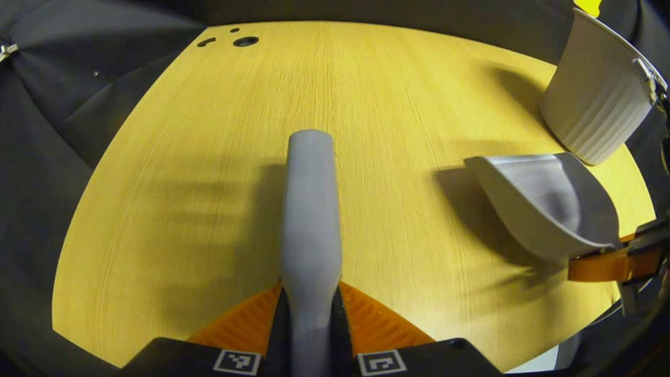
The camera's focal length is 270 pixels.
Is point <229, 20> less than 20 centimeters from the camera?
Nope
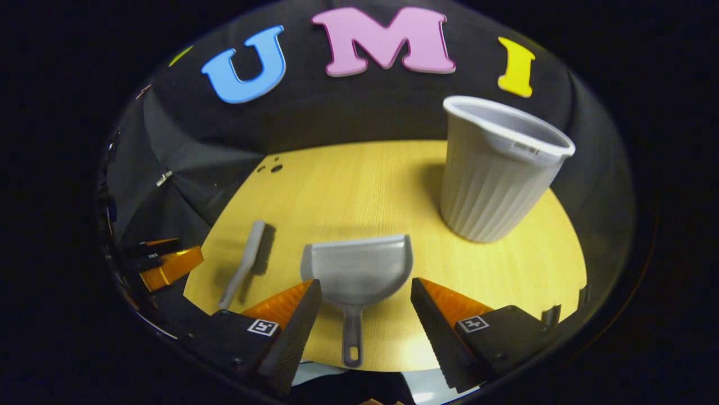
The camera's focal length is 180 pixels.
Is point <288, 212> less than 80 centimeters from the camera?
Yep
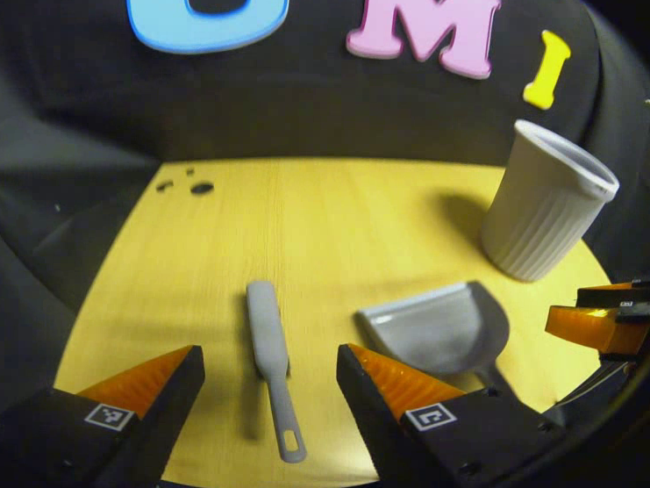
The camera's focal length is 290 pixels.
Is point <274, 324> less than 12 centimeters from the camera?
Nope
